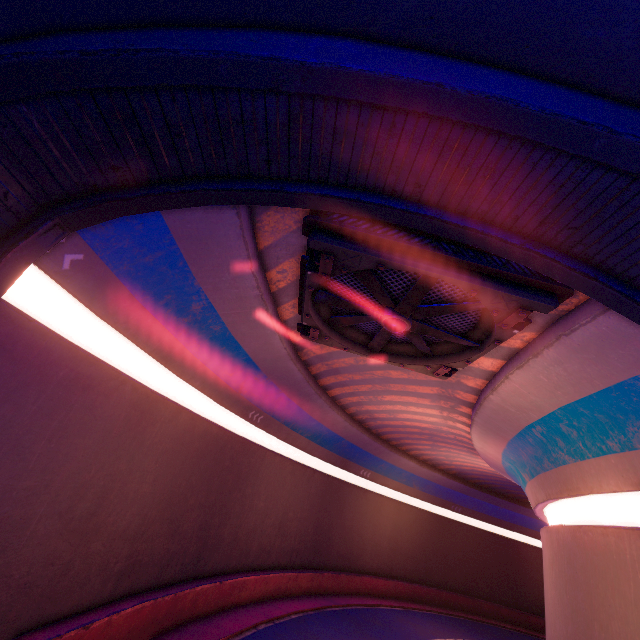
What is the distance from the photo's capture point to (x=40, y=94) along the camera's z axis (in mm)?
4062

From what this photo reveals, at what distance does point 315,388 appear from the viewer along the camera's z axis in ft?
58.4

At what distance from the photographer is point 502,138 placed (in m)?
4.84

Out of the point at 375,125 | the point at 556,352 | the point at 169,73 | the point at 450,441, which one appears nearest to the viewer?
the point at 169,73

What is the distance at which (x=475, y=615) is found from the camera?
31.8 metres

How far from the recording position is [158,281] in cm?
838

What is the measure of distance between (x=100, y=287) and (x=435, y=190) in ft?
24.3

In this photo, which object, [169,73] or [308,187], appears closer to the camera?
[169,73]

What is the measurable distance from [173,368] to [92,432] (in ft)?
9.67

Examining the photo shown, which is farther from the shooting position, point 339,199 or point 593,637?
point 593,637

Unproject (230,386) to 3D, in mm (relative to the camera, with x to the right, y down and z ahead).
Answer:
(-4045, 3005, 14461)

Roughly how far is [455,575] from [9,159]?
4465 centimetres

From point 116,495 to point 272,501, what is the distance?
40.2ft

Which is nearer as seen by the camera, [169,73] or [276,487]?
[169,73]

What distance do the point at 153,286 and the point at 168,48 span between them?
18.4ft

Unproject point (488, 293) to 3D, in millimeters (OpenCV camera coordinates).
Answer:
(3612, -568, 6859)

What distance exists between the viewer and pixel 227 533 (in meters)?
16.6

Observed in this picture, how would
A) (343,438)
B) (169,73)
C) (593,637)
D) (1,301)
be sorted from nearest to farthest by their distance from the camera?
(169,73) < (1,301) < (593,637) < (343,438)

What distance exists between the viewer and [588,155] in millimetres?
4391

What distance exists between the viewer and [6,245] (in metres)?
4.98

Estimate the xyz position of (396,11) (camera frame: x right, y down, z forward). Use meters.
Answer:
(1.02, -4.12, 4.28)

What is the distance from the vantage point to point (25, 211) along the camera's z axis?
513 centimetres

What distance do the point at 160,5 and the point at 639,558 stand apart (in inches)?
576
